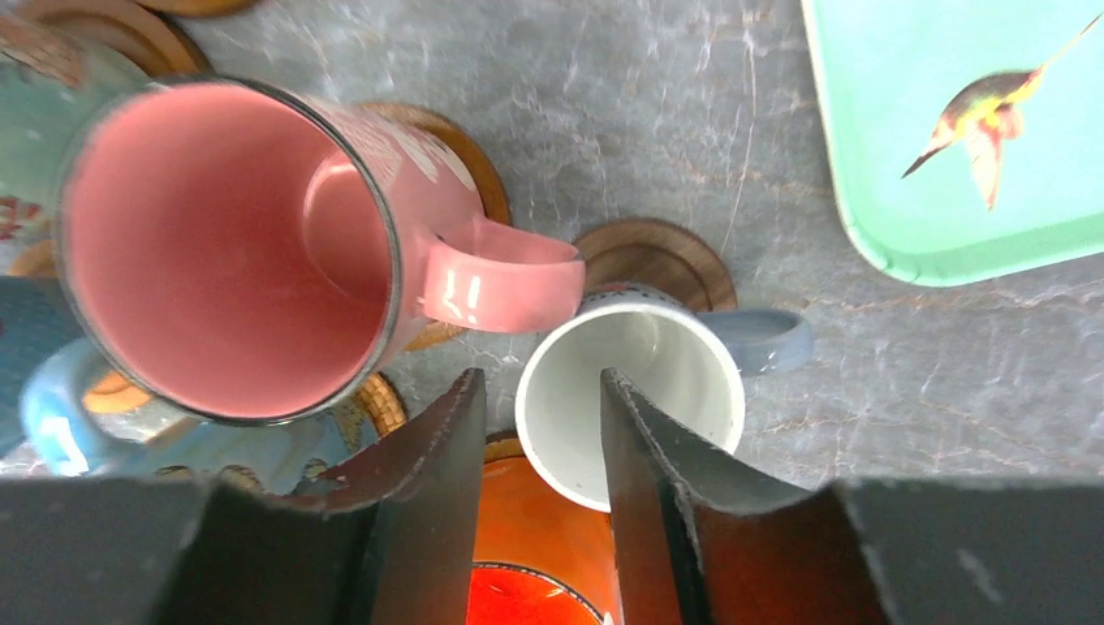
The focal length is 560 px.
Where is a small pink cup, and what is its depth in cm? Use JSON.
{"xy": [274, 227], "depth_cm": 21.8}
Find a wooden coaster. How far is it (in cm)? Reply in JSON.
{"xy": [642, 250], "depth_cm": 24.4}
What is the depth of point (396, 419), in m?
0.275
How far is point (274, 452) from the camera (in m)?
0.204
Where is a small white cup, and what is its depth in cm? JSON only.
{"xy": [660, 352], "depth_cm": 24.7}
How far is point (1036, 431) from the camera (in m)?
0.257
